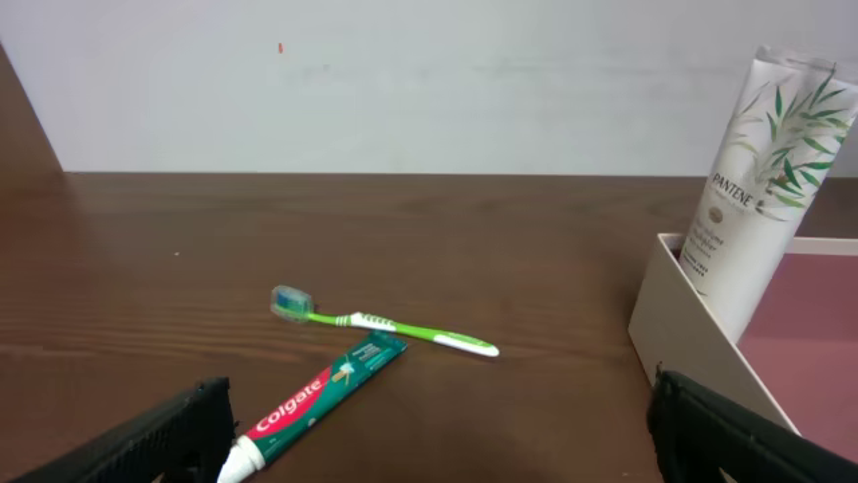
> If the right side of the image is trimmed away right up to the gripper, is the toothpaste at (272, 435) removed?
no
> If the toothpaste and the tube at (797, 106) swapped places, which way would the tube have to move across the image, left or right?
left
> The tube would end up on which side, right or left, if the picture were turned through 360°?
right
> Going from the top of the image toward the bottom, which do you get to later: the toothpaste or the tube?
the toothpaste
